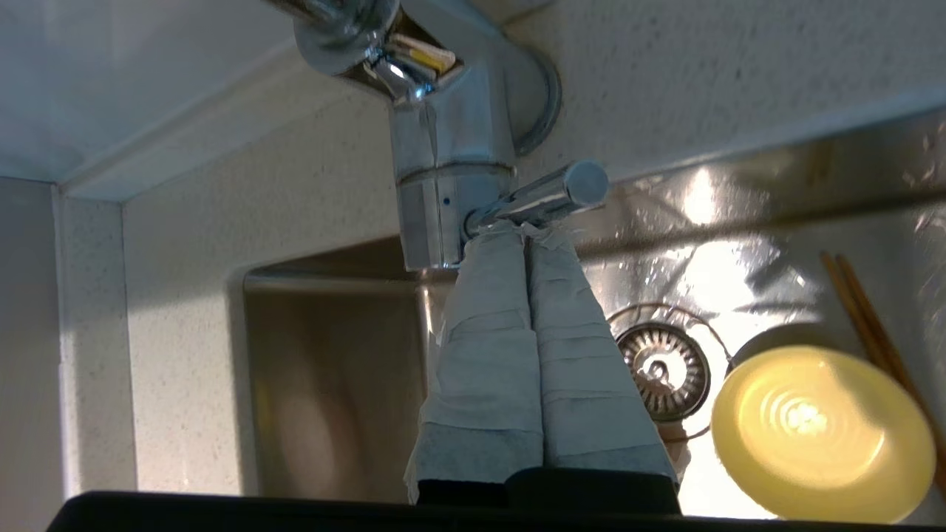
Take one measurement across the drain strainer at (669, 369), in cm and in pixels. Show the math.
True size ~ 8.0 cm
Edge pixels: (648, 323), (690, 414)
Size in the image = sqrt((690 - 648)**2 + (414 - 323)**2) = 100 px
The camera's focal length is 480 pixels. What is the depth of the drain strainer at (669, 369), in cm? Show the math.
Depth = focal length * true size / size in the image = 480 * 8.0 / 100 = 38.4 cm
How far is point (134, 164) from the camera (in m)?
0.38
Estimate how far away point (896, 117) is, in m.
0.17
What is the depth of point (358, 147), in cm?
28.9
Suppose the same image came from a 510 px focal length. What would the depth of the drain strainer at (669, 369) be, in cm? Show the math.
Depth = focal length * true size / size in the image = 510 * 8.0 / 100 = 40.8 cm
